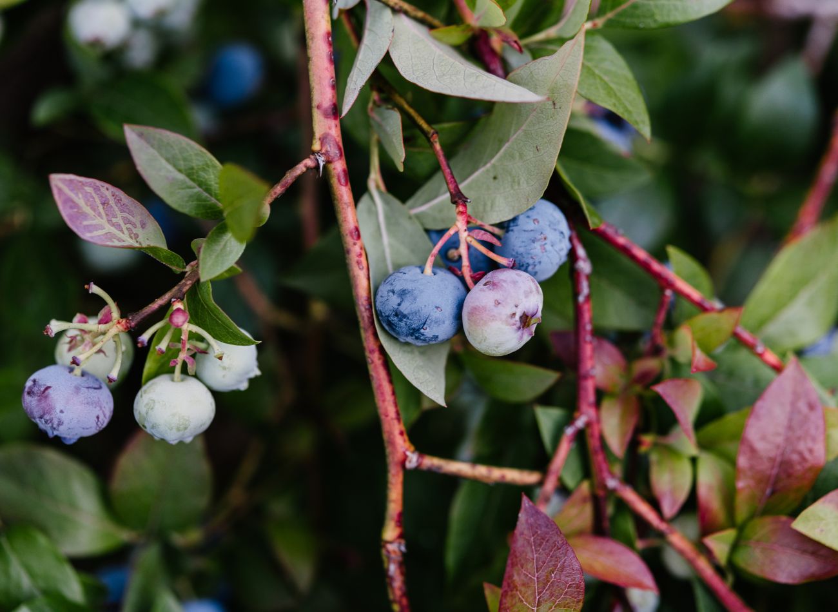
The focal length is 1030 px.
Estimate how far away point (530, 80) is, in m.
0.163
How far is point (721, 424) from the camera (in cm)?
19.6
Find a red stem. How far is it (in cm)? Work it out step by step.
Position in the image: (681, 288)
Edge pixels: (599, 226), (782, 367)
Size in the image = √((782 − 599)² + (367 − 226)²) = 231 px
True size ≈ 4.3 cm
Distance = focal length × true size / size in the image = 1030 × 4.3 / 231 = 19.2 cm
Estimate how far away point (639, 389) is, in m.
0.197
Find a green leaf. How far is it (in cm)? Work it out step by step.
Position in the image: (386, 258)
Edge pixels: (378, 191), (436, 402)
Size in the image = √((436 − 378)² + (402 − 191)²) = 219 px
True size ≈ 3.8 cm
Distance = focal length × true size / size in the image = 1030 × 3.8 / 219 = 17.9 cm
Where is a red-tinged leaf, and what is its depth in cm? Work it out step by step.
Position in the image: (780, 446)
Edge pixels: (759, 514), (802, 369)
Size in the image = √((802 − 759)² + (514 − 369)²) = 151 px
True size ≈ 2.8 cm
Distance = focal length × true size / size in the image = 1030 × 2.8 / 151 = 19.1 cm
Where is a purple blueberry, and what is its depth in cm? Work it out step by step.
Position in the image: (67, 402)
Edge pixels: (24, 389), (109, 416)
Size in the image = √((109 − 24)² + (416 − 389)²) = 89 px
True size ≈ 1.4 cm
Distance = focal length × true size / size in the image = 1030 × 1.4 / 89 = 16.2 cm
